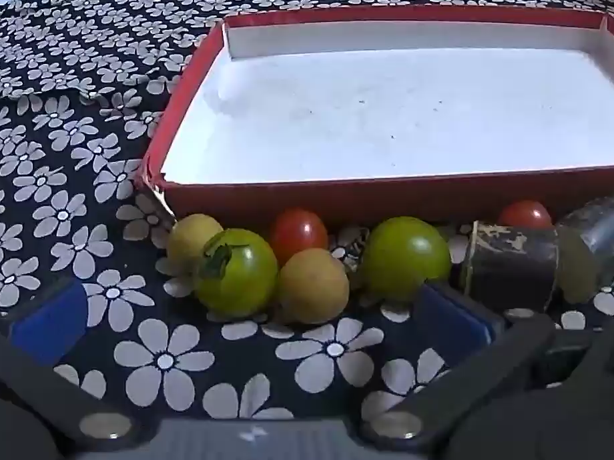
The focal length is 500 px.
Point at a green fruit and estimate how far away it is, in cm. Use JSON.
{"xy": [406, 253], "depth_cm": 17.3}
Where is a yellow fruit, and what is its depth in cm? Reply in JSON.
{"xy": [191, 232], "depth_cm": 20.2}
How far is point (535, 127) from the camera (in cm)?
26.0
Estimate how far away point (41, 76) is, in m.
0.430
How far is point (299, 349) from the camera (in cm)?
16.5
